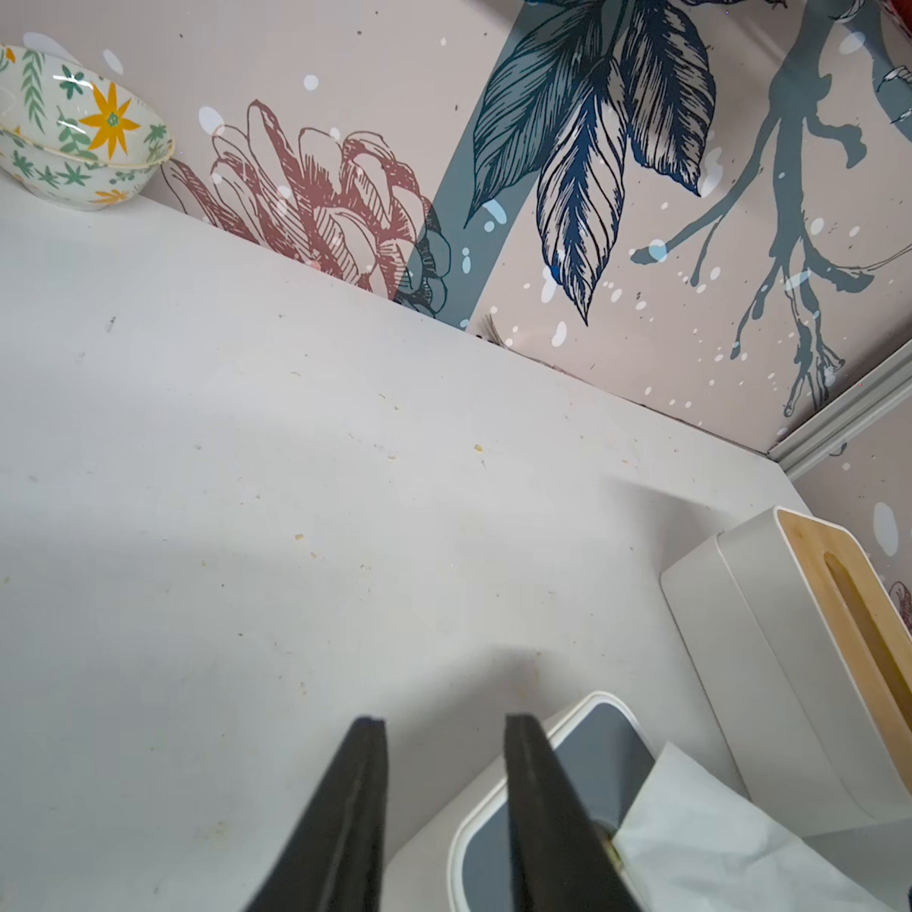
Input: Q: in the gripper's frame, how should the end effector translate to align with the tissue paper near (706, 853)? [meters] A rough figure will do.
Output: 0.10 m to the right and 0.13 m down
Input: Tool tip moves 0.028 m along its heading. Still short of the tissue paper near (706, 853) afterwards?
Output: yes
